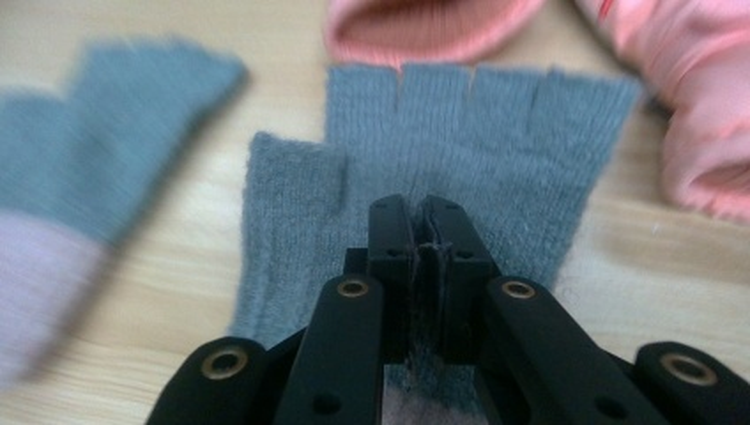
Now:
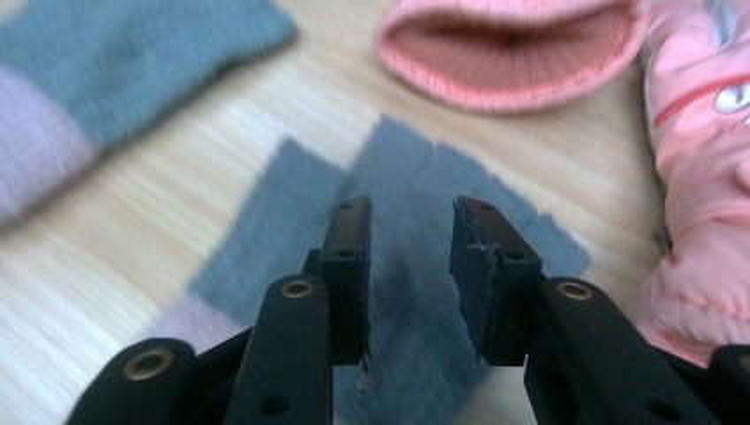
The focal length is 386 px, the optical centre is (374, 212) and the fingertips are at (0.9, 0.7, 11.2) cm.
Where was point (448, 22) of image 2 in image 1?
[384, 2]
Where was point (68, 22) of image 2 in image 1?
[30, 149]
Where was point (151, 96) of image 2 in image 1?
[138, 178]
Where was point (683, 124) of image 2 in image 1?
[626, 6]
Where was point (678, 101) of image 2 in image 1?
out of view
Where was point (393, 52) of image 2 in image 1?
[346, 45]
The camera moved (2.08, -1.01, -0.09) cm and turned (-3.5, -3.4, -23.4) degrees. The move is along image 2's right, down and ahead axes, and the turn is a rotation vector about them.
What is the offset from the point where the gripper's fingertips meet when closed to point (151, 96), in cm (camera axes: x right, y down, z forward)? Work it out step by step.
In image 1: (138, 178)
Lens distortion: small
Without the rotation = (138, 178) rotated by (3.5, 3.4, 23.4) degrees = (201, 71)
Disparity in x = 201 - 151 = 50 px
Pixels from centre = 201 - 374 = -173 px
Depth = (focal length · move right - pixels from centre · move ahead) / disparity = (386 · 2.08 - (-173) · (-0.09)) / 50 = (802.88 - 15.57) / 50 = 787.31 / 50 = 15.7 cm
Right of the camera = (x - centre x) · depth / focal length = (151 - 374) · 15.7 / 386 = -9.1 cm
Down from the camera = (y - centre y) · depth / focal length = (96 - 212) · 15.7 / 386 = -4.7 cm
From the fingertips = (right, down, depth) - fingertips = (-9.1, -4.7, 15.7) - (0.9, 0.7, 11.2) = (-10.0, -5.4, 4.5) cm
Between the fingers? no
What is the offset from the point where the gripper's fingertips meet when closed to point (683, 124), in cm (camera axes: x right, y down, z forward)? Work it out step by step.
In image 1: (626, 6)
Lens distortion: small
Without the rotation = (626, 6) rotated by (3.5, 3.4, 23.4) degrees = (739, 97)
Disparity in x = 739 - 683 = 56 px
Pixels from centre = 739 - 374 = 365 px
Depth = (focal length · move right - pixels from centre · move ahead) / disparity = (386 · 2.08 - 365 · (-0.09)) / 56 = (802.88 - (-32.85)) / 56 = 835.73 / 56 = 14.9 cm
Right of the camera ≈ 12.1 cm
Down from the camera ≈ -3.4 cm
From the fingertips = (right, down, depth) - fingertips = (12.1, -3.4, 14.9) - (0.9, 0.7, 11.2) = (11.2, -4.1, 3.7) cm
Between the fingers? no
